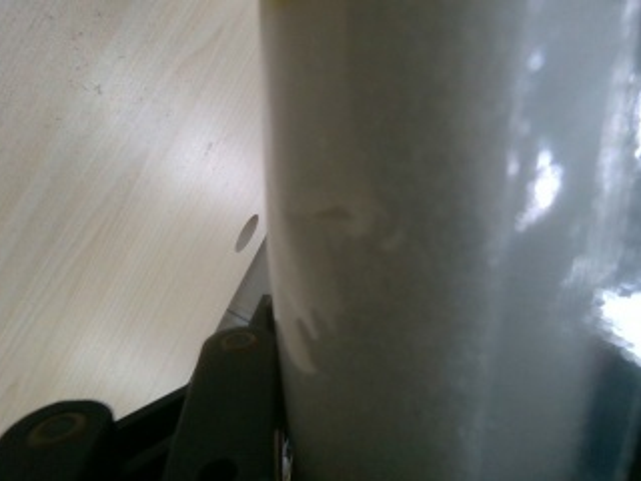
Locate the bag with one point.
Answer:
[539,201]

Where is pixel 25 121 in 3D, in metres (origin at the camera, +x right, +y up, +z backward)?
(-0.113, 0.046, -0.178)

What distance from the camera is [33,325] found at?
0.796 feet

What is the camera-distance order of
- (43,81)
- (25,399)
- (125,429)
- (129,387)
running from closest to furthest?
(125,429) → (43,81) → (25,399) → (129,387)

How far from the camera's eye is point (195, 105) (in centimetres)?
28.2

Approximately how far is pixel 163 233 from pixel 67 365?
0.104 metres

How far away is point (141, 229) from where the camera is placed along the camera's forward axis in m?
0.294

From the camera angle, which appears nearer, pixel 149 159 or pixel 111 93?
pixel 111 93

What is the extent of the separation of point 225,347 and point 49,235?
181 mm

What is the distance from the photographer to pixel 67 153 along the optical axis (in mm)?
204

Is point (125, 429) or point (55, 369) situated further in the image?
point (55, 369)

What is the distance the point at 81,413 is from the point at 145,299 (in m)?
0.304

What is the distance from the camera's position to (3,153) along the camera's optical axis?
0.575ft

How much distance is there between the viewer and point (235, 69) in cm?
30.6

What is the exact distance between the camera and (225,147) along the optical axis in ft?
1.148

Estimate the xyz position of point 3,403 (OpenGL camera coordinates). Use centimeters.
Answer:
(-17.3, -9.0, -25.5)

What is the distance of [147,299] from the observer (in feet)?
1.157

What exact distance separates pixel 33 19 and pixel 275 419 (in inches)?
6.66
